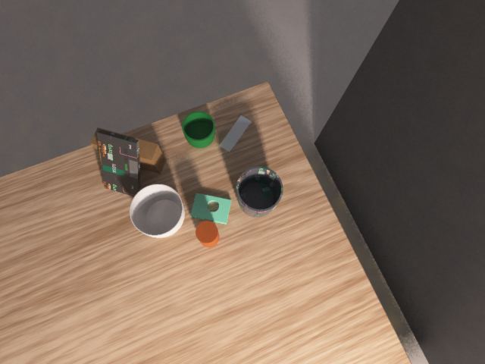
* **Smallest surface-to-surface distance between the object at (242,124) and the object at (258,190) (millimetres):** 75 millimeters
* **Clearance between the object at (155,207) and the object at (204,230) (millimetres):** 31 millimeters
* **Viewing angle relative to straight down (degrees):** 17°
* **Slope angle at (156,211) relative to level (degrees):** 0°
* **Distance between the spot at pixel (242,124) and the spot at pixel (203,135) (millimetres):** 86 millimeters
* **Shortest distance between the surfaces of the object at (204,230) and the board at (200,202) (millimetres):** 12 millimeters
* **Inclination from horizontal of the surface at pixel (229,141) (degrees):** 1°
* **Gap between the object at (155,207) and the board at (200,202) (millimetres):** 12 millimeters
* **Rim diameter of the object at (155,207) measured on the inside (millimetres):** 89 millimeters
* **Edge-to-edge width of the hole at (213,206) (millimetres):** 24 millimeters
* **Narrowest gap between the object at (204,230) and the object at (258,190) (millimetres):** 58 millimeters
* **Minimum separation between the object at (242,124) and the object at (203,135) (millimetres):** 16 millimeters
